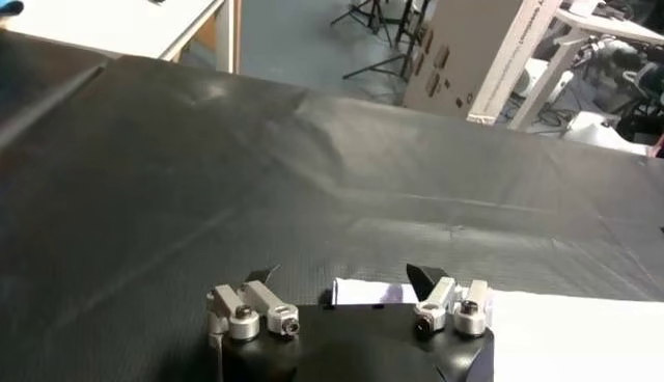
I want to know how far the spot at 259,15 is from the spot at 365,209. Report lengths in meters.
I'd say 2.9 meters.

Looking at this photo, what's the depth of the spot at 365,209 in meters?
Maybe 0.3 meters.

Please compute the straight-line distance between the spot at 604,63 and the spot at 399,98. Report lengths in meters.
Best guess: 2.4 meters.

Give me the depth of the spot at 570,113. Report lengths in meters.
2.5 meters or so.

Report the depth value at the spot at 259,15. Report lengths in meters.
That's 2.7 meters.

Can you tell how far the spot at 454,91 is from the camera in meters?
Maybe 1.3 meters.

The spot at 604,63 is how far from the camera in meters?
About 3.1 meters from the camera.

